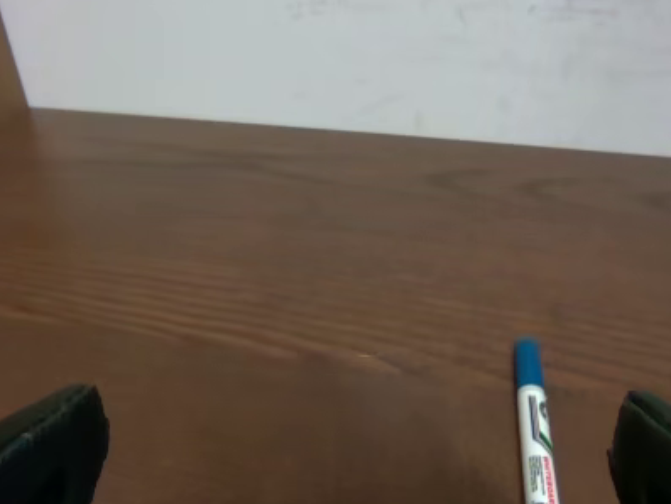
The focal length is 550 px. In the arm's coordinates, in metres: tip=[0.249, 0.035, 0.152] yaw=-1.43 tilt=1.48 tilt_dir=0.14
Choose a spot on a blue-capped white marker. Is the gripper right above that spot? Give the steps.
Blue-capped white marker: at (538, 449)
Going straight down, the gripper lands: below the picture
Offset right in the picture ≈ 0.089 m
Offset up in the picture ≈ 0.103 m
Picture right, in the arm's axes = (cos(yaw), sin(yaw)) = (cos(-1.43), sin(-1.43)) = (0.140, -0.990)
Picture up, in the arm's axes = (-sin(yaw), cos(yaw)) = (0.990, 0.140)
Move = offset right · picture right + offset up · picture up = 0.089 · (0.140, -0.990) + 0.103 · (0.990, 0.140) = (0.114, -0.074) m
New position = tip + move = (0.249, 0.035) + (0.114, -0.074) = (0.363, -0.039) m
Distance to move = √(0.114² + (-0.074)²) = 0.136 m
Lined up (within 0.02 m)? 0.136 ≥ 0.02, so no
